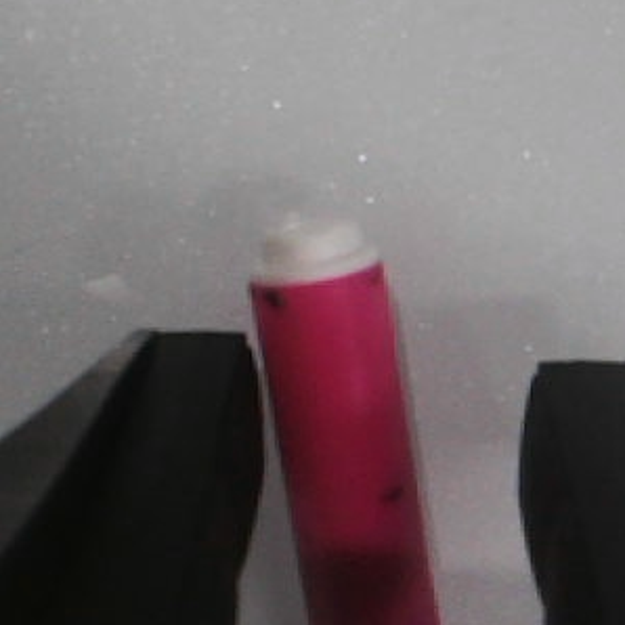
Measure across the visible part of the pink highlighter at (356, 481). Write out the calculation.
True size ≈ 1.4 cm
Edges: (288, 494), (418, 471)
Size in pixels = √((418 - 288)² + (494 - 471)²) = 132 px
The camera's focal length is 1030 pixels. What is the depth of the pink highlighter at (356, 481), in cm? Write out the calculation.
Depth = focal length × true size / size in pixels = 1030 × 1.4 / 132 = 10.9 cm
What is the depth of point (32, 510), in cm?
7.9
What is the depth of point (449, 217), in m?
0.126
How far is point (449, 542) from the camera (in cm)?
12.9
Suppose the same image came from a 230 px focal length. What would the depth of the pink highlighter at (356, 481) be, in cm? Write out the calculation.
Depth = focal length × true size / size in pixels = 230 × 1.4 / 132 = 2.4 cm
